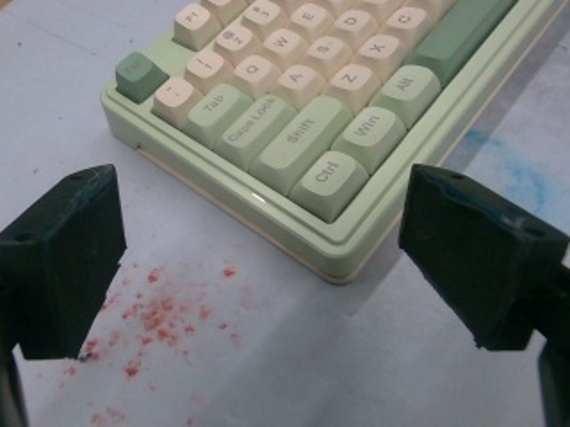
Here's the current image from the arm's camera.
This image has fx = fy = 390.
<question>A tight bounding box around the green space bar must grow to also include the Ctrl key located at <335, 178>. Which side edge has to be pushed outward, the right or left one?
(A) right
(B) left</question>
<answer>(B)</answer>
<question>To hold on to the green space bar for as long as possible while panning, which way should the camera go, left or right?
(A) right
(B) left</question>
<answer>(A)</answer>
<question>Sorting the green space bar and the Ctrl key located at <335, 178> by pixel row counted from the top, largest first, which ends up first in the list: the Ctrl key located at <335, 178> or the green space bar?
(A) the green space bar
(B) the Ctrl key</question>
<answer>(B)</answer>
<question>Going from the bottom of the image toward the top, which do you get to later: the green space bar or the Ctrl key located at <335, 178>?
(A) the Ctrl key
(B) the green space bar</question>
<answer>(B)</answer>
